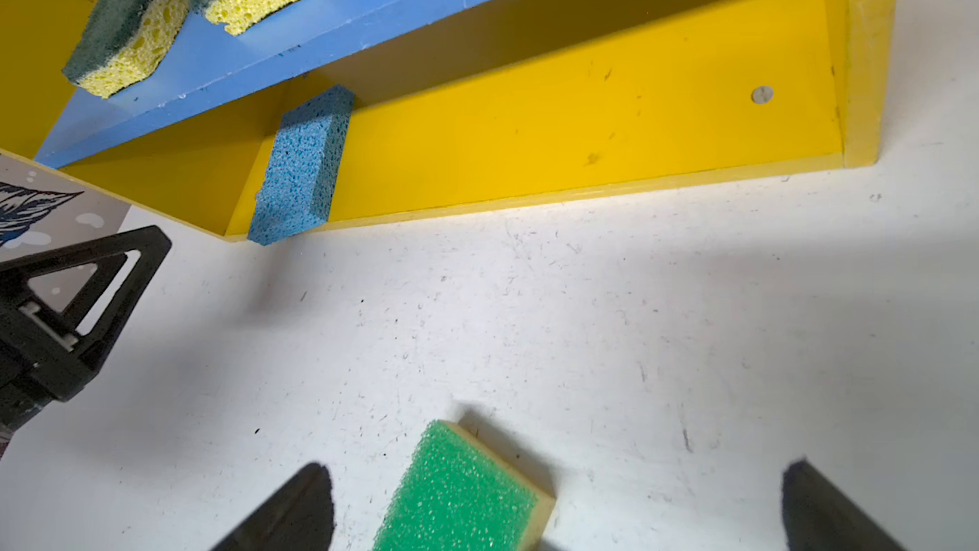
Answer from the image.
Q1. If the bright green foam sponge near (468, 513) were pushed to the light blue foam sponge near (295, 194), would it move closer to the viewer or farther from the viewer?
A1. farther

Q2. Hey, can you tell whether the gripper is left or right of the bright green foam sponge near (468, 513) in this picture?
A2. right

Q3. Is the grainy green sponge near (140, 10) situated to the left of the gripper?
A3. yes

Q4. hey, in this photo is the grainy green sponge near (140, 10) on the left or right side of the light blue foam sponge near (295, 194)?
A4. left

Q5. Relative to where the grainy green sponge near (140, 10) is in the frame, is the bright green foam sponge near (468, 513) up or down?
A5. down

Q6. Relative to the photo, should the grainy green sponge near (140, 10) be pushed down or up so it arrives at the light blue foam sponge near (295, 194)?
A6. down

